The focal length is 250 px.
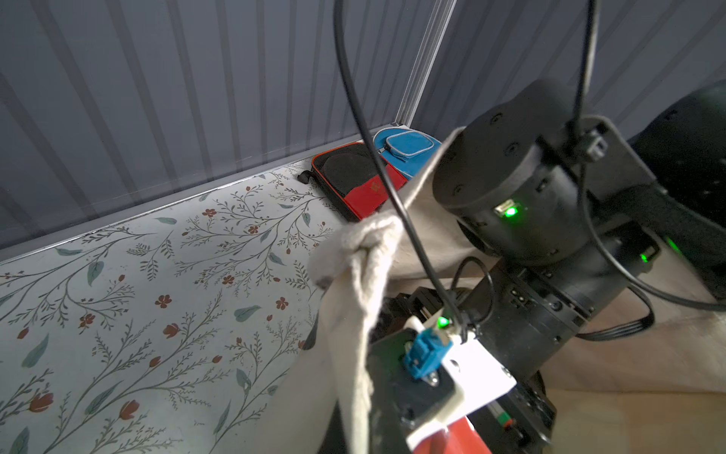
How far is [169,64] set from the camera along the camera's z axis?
0.330 metres

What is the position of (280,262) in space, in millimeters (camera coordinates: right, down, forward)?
(-127, 53, 392)

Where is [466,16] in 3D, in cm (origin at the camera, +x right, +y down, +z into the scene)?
(25.3, -47.7, 61.8)

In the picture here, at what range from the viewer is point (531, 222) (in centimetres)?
12.7

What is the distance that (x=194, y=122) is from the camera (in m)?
0.393

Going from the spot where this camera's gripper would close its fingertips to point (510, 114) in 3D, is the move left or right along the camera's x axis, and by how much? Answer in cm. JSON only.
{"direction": "right", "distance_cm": 7.7}

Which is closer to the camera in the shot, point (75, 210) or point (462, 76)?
point (75, 210)

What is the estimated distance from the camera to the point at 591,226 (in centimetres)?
12.8

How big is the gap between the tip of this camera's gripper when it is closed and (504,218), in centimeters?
9.4

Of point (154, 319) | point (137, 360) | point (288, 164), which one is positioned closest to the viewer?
point (137, 360)

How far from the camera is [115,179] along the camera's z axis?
0.366 metres

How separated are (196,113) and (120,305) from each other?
0.266m

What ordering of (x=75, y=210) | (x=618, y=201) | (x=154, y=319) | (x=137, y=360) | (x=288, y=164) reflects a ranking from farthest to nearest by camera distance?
(x=288, y=164) > (x=75, y=210) > (x=154, y=319) > (x=137, y=360) > (x=618, y=201)

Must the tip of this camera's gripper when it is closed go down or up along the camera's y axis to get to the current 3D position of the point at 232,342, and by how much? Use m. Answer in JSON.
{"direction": "down", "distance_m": 0.083}

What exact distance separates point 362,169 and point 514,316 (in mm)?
420

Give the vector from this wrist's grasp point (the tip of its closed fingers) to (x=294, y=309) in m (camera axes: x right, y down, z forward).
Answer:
(-0.094, 0.057, 0.256)

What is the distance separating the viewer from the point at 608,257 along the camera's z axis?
0.425 feet

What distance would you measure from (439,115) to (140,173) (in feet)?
2.354

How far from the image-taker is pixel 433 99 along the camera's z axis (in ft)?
2.471

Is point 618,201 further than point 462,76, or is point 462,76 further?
point 462,76

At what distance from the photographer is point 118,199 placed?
384 mm

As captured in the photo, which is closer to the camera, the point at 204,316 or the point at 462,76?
the point at 204,316

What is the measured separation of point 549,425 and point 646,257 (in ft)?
0.339

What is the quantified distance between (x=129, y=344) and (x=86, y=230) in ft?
0.586

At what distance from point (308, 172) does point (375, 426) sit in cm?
48.6

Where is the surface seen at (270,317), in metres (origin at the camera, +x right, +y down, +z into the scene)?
(-0.121, 0.114, 0.337)

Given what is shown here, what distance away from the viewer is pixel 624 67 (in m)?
0.476
